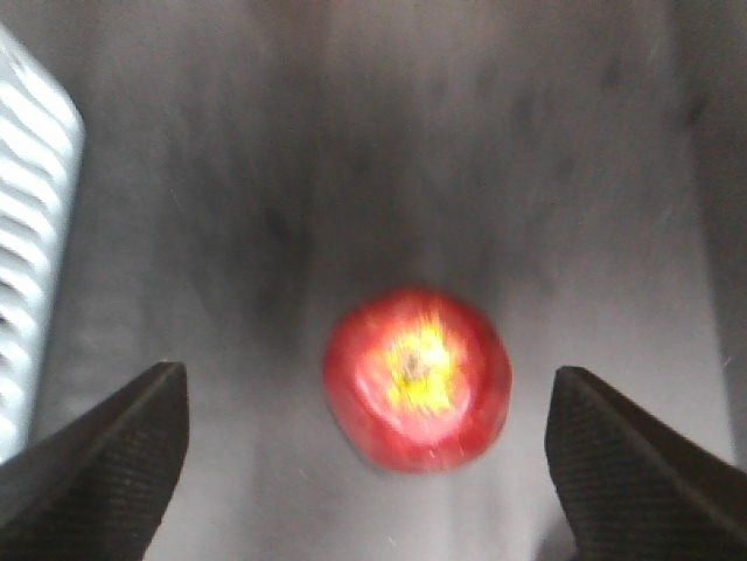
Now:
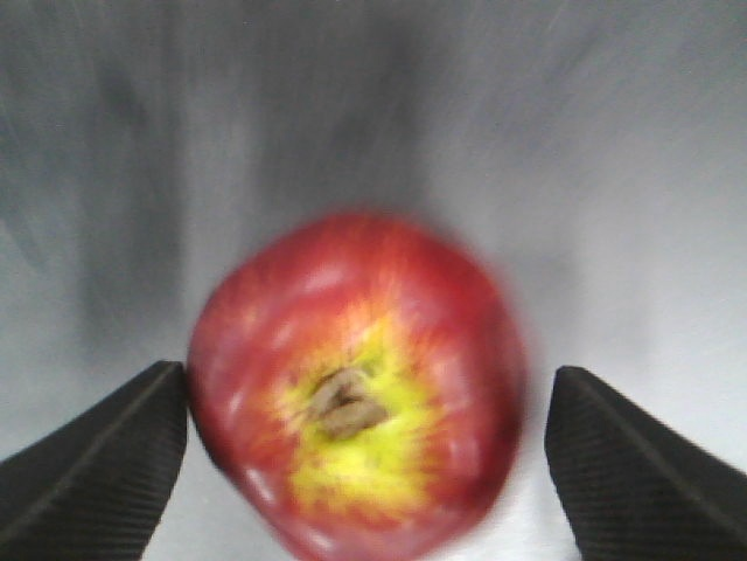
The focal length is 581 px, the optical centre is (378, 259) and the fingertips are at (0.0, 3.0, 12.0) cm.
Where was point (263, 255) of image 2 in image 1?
[369, 304]
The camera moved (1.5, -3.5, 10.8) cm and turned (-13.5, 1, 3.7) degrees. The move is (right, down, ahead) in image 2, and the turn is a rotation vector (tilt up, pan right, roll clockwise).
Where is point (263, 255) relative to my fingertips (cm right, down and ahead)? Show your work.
Same point in image 1: (369, 304)
Lens distortion: small
With the camera's turn undone = (369, 304) rotated by (13.5, -1, -3.7) degrees = (357, 167)
Parallax in x = 357 - 263 = 94 px
Pixels from centre = 357 - 378 = -21 px
Depth = (focal length * move right - pixels from centre * move ahead) / parallax = (581 * 1.5 - (-21) * 10.8) / 94 = (871.5 - (-226.8)) / 94 = 1098.3 / 94 = 11.7 cm
Right of the camera = (x - centre x) * depth / focal length = (263 - 378) * 11.7 / 581 = -2.3 cm
Down from the camera = (y - centre y) * depth / focal length = (255 - 259) * 11.7 / 581 = -0.1 cm
Offset = (right, down, depth) - fingertips = (-2.3, -0.1, 11.7) - (0.0, 3.0, 12.0) = (-2.3, -3.1, -0.3) cm
Between the fingers? no
